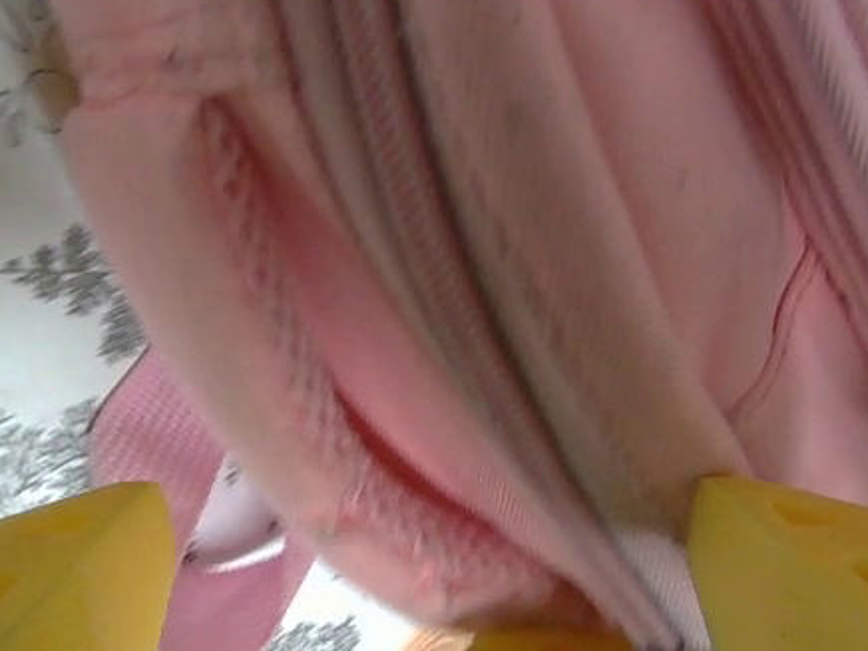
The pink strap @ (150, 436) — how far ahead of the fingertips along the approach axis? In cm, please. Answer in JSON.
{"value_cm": 4.2}
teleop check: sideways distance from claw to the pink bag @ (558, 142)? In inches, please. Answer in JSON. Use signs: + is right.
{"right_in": 0.5}
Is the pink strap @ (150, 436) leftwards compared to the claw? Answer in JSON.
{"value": true}
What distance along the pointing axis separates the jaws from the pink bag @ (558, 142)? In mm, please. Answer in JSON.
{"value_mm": 9}
